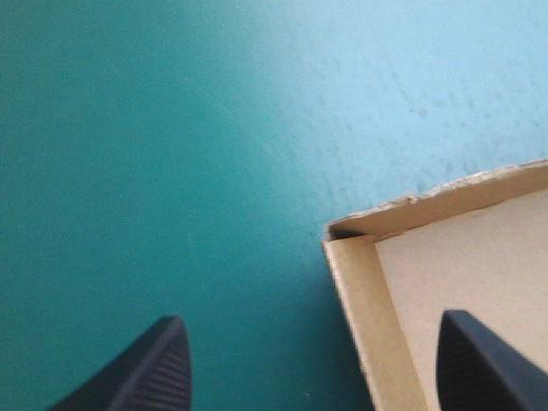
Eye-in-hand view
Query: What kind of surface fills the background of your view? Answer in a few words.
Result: A smooth teal surface
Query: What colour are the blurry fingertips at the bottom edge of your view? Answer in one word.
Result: Black
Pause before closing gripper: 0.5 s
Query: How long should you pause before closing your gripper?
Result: I should pause for 0.5 s before closing my gripper.
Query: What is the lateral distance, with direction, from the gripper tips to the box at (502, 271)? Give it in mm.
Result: 104 mm right
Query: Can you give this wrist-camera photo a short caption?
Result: Open cardboard box near gripper
